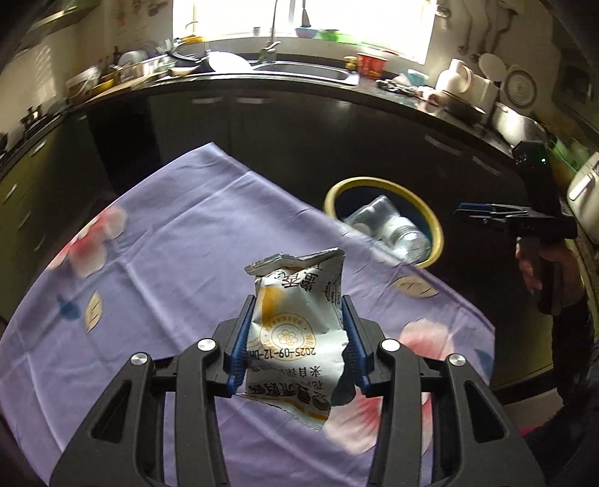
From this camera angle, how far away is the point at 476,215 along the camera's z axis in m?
0.190

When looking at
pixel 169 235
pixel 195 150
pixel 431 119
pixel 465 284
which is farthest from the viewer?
pixel 465 284

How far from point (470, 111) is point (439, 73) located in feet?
1.346

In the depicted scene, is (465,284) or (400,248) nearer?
(400,248)

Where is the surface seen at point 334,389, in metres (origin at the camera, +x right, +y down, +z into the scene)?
(0.015, 0.057, 0.079)

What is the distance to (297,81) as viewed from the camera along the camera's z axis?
552 mm

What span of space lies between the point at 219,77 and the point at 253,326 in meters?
0.815

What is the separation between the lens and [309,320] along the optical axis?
94mm

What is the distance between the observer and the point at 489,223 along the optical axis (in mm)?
178

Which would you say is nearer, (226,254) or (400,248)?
(226,254)

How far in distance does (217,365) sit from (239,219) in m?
0.241

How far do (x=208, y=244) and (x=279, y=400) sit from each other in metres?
0.218

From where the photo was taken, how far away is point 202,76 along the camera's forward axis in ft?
2.006

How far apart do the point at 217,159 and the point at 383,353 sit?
0.374 meters

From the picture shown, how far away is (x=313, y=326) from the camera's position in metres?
0.093

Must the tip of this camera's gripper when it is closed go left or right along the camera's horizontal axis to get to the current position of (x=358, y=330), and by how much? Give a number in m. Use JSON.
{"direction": "right", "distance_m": 0.025}

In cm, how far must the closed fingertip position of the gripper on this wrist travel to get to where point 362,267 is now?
15.1

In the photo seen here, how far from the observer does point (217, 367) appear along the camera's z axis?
0.223 ft

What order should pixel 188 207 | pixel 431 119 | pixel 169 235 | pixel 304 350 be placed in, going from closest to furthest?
pixel 304 350, pixel 169 235, pixel 188 207, pixel 431 119

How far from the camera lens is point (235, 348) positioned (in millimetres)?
78

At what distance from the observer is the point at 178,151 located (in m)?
0.856

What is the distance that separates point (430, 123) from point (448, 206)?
0.340 m

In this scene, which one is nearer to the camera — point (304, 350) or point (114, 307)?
point (304, 350)

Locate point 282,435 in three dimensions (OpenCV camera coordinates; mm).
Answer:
(-13, 161, 147)

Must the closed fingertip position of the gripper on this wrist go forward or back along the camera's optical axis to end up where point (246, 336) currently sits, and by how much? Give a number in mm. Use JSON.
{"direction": "back", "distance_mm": 40}

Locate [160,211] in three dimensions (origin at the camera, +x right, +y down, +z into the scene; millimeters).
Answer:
(-194, -49, 285)

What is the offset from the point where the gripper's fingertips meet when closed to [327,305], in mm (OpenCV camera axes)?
(14, -8, -30)
